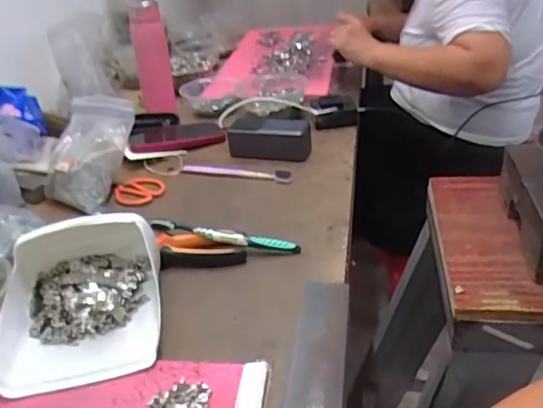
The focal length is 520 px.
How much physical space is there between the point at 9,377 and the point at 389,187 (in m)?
0.814

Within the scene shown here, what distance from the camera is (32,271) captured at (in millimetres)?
573

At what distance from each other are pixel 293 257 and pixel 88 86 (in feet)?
2.059

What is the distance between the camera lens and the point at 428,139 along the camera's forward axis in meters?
1.067

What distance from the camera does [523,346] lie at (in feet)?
1.880

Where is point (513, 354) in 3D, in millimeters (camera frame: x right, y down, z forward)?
(280, 174, 594)

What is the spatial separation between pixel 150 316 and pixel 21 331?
0.128m

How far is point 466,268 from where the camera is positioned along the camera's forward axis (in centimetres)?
61.8

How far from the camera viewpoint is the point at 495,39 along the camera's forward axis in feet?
3.075

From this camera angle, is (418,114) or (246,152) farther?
(418,114)

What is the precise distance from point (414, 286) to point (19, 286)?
611 mm

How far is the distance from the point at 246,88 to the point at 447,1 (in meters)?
0.420

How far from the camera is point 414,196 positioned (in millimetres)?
1147

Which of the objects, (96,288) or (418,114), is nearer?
(96,288)

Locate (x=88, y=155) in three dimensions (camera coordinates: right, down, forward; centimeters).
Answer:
(-26.4, -7.0, 75.5)

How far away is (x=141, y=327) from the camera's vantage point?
0.521 m

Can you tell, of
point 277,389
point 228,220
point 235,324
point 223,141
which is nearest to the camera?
point 277,389

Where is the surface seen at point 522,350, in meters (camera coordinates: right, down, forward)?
(0.283, 0.165, 0.580)

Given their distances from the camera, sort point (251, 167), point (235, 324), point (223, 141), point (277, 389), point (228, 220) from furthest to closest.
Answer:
point (223, 141) → point (251, 167) → point (228, 220) → point (235, 324) → point (277, 389)

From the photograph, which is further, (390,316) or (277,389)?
(390,316)

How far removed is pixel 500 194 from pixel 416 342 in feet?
1.296

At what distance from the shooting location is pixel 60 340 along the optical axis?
0.518 metres

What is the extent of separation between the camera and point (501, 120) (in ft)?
3.582
